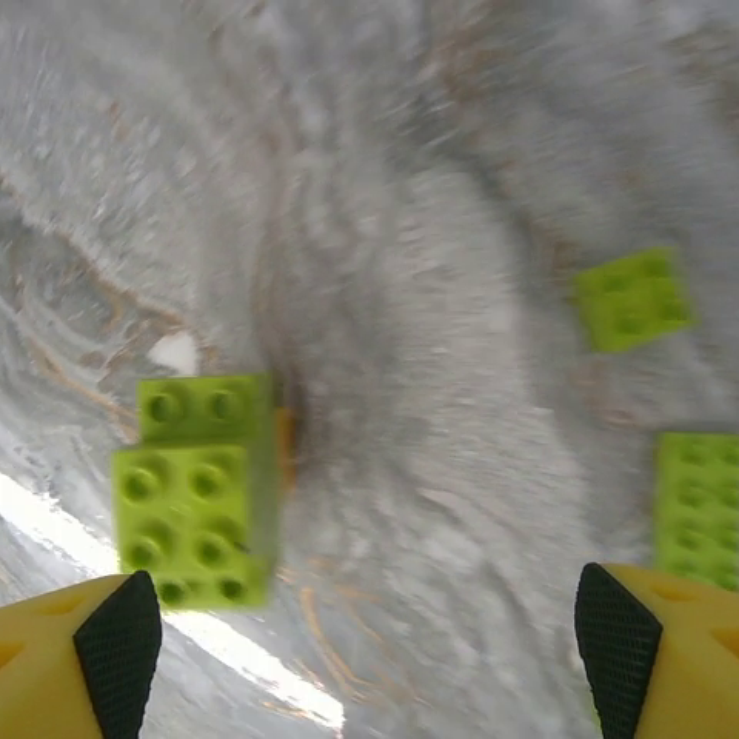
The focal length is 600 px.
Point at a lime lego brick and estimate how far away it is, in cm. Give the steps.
Position in the image: (197, 488)
Opposite edges: (193, 377), (200, 608)
Span in pixels = √((200 − 193)² + (608 − 377)²) = 231 px
True span ≈ 5.9 cm
Distance = focal length × true span / span in pixels = 600 × 5.9 / 231 = 15.3 cm
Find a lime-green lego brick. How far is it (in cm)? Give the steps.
Position in the image: (631, 299)
Opposite edges: (618, 261), (646, 343)
Span in pixels = √((646 − 618)² + (343 − 261)²) = 87 px
True span ≈ 3.1 cm
Distance = focal length × true span / span in pixels = 600 × 3.1 / 87 = 21.4 cm
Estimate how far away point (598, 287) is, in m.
0.216
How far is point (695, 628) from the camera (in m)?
0.069
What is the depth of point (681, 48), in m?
0.232
